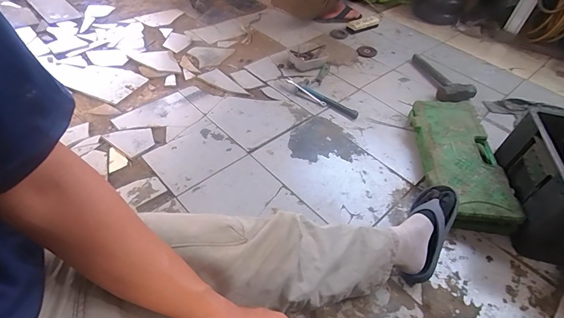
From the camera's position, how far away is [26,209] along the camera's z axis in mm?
257

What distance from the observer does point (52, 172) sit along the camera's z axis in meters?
0.263

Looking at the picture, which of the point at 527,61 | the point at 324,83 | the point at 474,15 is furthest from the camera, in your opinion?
the point at 474,15

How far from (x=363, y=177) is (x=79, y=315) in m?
0.811

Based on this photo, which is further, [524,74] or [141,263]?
[524,74]

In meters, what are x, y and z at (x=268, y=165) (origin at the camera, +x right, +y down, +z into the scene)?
(-0.041, 0.018, 0.968)

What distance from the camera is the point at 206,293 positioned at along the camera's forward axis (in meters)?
0.362

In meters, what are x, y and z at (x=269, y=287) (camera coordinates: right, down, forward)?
(-0.018, 0.182, 0.465)

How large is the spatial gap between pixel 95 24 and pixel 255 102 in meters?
0.891

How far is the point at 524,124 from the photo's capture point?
91.8 cm

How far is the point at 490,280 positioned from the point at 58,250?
0.881 m

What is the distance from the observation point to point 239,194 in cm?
87.6

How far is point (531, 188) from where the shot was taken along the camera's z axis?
0.836 m

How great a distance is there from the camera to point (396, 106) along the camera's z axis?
1237mm

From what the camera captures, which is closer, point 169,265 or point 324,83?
point 169,265

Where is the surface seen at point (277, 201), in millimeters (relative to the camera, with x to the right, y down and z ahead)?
(-13, 115, 884)

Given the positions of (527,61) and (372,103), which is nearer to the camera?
(372,103)

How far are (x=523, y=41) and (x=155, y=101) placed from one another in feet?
6.004

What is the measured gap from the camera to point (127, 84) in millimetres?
1172

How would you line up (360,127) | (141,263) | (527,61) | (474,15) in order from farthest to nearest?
(474,15) → (527,61) → (360,127) → (141,263)

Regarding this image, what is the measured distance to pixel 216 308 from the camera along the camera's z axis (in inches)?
14.35

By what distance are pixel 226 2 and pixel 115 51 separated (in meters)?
0.727

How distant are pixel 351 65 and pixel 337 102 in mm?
312
